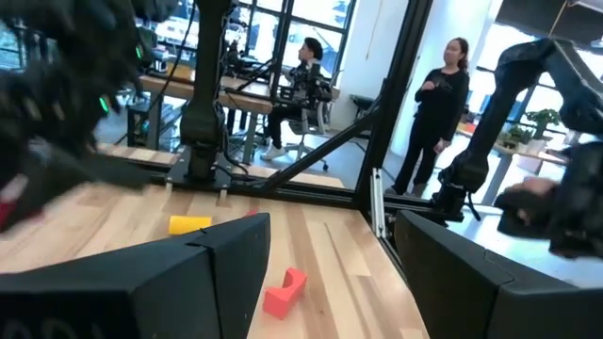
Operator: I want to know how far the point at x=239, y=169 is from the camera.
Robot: About 74.8 centimetres from the camera.
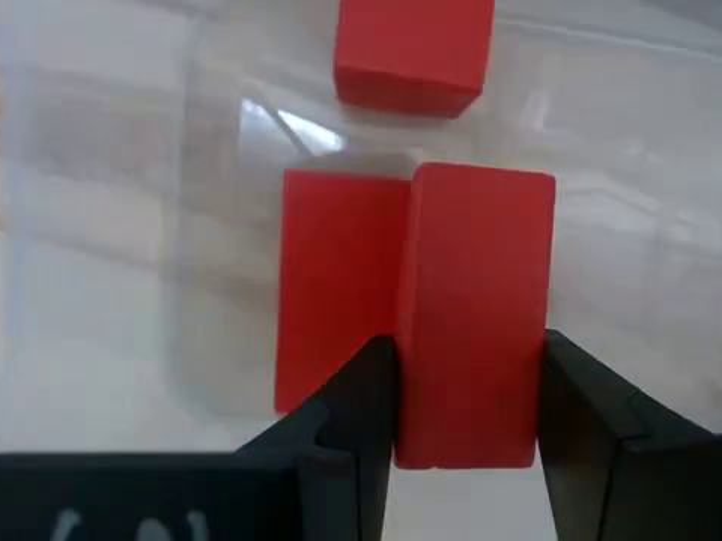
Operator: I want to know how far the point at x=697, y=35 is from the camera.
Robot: About 13.1 centimetres from the camera.
